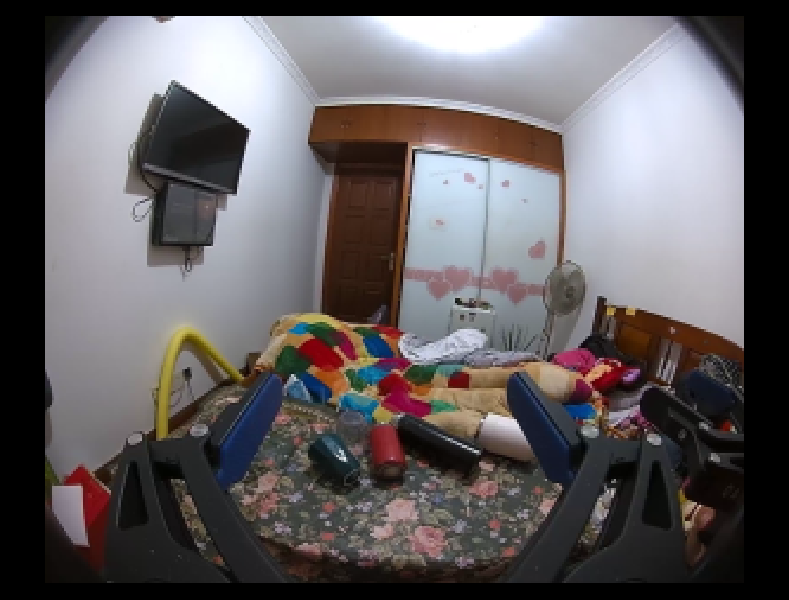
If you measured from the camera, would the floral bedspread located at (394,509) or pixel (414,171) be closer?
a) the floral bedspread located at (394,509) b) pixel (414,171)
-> a
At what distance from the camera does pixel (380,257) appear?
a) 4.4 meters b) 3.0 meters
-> b
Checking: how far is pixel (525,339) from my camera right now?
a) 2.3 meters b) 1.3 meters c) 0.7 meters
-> a
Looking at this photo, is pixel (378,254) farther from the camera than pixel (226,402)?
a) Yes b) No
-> a
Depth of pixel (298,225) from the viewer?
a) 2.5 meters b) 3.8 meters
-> a
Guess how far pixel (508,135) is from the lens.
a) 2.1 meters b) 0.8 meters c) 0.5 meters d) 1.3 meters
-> a
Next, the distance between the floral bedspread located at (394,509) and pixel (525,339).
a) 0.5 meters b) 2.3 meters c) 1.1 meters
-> b
